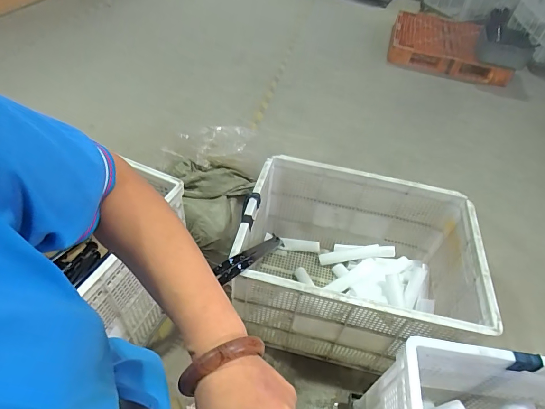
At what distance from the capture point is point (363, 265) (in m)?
1.664

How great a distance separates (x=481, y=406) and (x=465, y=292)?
0.369 metres

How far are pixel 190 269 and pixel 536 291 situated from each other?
89.43 inches

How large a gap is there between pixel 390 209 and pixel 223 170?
76.6 centimetres

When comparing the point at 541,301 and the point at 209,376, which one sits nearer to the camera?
the point at 209,376

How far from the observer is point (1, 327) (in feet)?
0.686

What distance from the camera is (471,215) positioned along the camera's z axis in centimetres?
138.3

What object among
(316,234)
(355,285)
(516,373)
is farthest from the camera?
(316,234)

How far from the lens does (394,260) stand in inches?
65.53

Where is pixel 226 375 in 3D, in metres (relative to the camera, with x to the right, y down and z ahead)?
(-0.037, 0.135, 0.278)

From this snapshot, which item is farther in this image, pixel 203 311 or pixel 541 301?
pixel 541 301

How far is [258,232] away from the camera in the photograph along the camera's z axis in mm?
1822

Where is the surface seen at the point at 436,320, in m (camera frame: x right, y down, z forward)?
(0.473, 0.332, 1.005)

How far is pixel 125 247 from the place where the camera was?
0.335 meters

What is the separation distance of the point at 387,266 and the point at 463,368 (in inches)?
30.24

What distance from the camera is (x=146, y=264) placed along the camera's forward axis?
1.060 ft

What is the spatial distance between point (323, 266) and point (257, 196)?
63.6 centimetres

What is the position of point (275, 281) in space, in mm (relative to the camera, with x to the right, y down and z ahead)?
(10, 226, 1037)

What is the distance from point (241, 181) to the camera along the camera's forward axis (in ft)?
5.408

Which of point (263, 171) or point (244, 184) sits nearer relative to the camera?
point (263, 171)

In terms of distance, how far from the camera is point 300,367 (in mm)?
1416

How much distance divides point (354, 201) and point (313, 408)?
2.709ft

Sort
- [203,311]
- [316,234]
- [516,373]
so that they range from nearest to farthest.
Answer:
[203,311], [516,373], [316,234]
